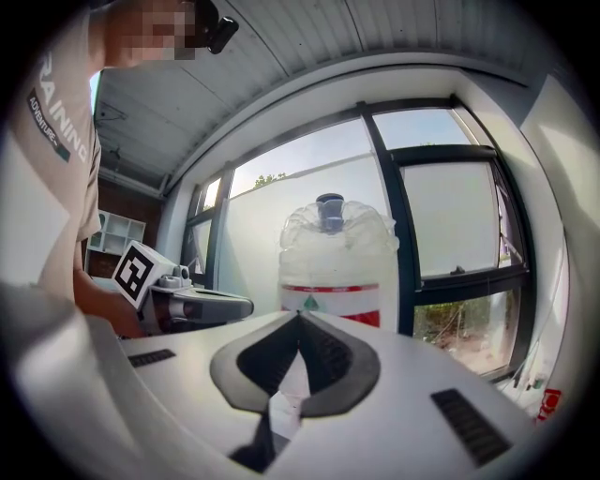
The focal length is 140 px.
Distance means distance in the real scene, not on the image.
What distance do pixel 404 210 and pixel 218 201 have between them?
176.1 centimetres

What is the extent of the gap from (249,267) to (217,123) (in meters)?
1.793

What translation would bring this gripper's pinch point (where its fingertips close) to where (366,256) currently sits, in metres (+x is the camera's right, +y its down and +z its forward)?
(0.108, -0.028, 0.104)

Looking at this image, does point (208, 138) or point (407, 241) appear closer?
point (407, 241)

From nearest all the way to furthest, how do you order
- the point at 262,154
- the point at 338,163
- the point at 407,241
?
the point at 407,241, the point at 338,163, the point at 262,154

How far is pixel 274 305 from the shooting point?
3.293ft

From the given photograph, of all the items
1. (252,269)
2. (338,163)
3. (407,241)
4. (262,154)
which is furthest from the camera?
(262,154)

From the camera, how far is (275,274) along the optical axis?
1050 millimetres

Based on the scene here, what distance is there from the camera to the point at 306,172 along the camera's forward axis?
110.3 centimetres

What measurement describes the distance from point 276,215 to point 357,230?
0.999m

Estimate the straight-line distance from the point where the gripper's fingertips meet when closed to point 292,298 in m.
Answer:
0.130

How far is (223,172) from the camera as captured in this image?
1580mm

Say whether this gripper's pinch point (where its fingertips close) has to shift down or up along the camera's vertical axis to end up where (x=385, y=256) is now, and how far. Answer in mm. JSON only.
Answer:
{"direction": "up", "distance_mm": 26}

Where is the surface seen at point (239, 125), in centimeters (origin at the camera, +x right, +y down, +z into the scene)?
(-67.3, -125.3, 120.5)

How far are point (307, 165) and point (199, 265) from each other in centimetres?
179.2

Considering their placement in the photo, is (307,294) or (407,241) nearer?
(307,294)

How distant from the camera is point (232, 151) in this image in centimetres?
146.1

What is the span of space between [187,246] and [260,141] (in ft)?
5.961

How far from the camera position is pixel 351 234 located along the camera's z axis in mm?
220

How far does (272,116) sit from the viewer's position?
108.0cm

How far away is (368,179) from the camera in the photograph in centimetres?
86.3

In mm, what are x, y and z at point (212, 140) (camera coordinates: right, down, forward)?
(-1090, -1229, 1339)

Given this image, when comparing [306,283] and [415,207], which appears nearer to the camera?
[306,283]

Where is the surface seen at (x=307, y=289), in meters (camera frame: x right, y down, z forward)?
(0.010, 0.075, 0.213)

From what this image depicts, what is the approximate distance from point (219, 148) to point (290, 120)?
0.909 meters

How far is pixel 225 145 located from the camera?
1.358 metres

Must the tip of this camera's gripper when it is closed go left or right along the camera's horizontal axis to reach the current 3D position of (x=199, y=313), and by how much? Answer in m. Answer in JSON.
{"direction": "left", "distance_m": 0.114}
